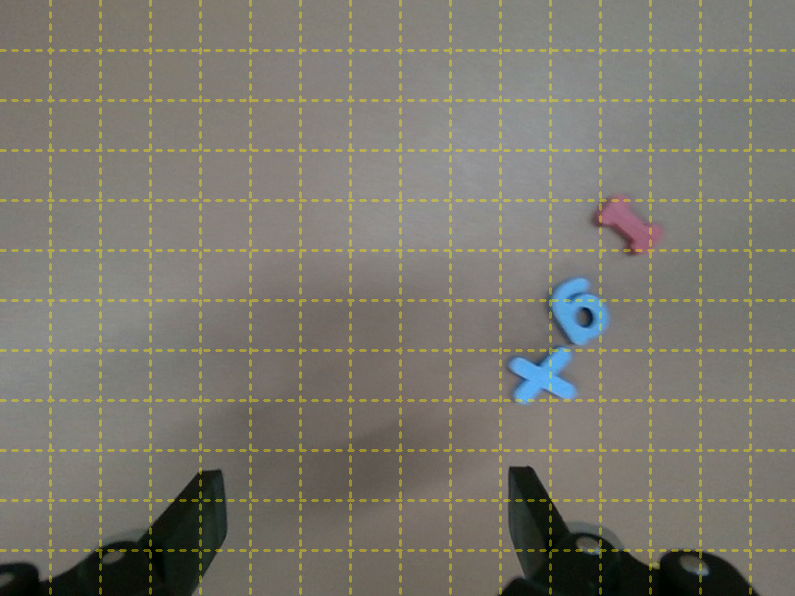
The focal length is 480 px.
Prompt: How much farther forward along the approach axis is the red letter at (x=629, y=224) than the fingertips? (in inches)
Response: 3.6 in.

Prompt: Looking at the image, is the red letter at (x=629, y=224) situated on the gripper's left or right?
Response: Right.

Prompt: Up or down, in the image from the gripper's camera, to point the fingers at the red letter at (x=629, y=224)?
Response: Up.

